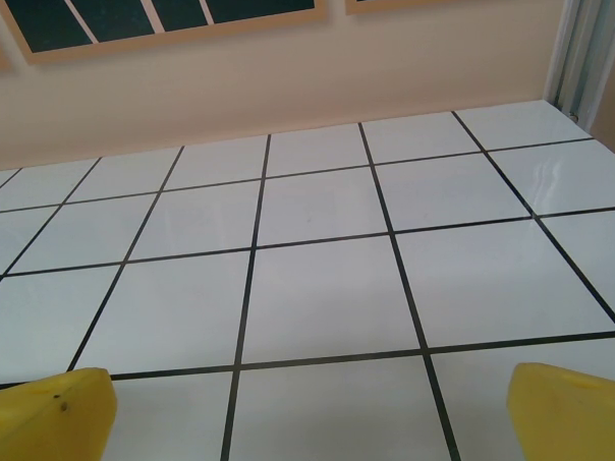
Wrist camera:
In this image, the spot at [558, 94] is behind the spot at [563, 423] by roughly 370 mm.
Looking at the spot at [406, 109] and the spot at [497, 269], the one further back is the spot at [406, 109].
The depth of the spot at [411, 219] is 297 mm.
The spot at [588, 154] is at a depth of 336 mm.
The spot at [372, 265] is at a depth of 264 mm.
